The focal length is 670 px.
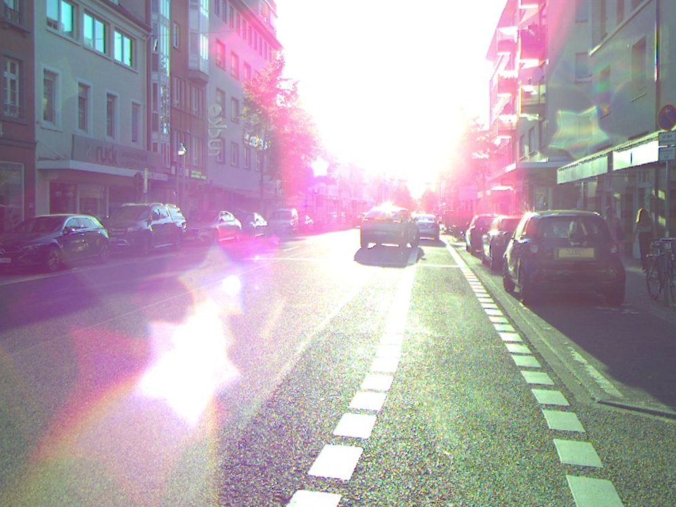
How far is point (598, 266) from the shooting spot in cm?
1140

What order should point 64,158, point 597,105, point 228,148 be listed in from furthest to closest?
point 228,148, point 597,105, point 64,158

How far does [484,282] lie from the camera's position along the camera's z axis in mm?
13988

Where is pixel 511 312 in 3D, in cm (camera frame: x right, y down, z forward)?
(258, 84, 1030)

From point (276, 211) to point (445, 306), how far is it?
3381cm

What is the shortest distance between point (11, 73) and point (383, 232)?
14.5 metres

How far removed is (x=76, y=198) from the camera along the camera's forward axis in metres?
25.9

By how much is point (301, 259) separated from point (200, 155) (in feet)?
81.8

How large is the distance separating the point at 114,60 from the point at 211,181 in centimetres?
1207

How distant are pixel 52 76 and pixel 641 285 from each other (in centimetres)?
2097

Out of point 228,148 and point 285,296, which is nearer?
point 285,296

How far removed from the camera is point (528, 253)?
11602mm

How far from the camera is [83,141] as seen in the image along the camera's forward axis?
78.8 ft

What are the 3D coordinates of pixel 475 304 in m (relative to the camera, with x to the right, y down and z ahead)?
(2.18, 0.77, 10.97)

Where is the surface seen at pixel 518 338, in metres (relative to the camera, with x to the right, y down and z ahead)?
(2.12, 0.96, 8.19)

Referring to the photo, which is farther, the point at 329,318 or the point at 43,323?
the point at 329,318

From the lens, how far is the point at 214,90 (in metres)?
43.9

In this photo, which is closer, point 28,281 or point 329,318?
point 329,318

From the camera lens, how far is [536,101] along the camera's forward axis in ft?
121

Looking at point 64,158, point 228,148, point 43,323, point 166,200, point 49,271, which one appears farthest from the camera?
point 228,148

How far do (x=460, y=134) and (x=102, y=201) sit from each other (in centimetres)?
1995

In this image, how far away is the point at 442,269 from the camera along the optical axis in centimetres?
1642

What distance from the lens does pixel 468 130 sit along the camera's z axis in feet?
122
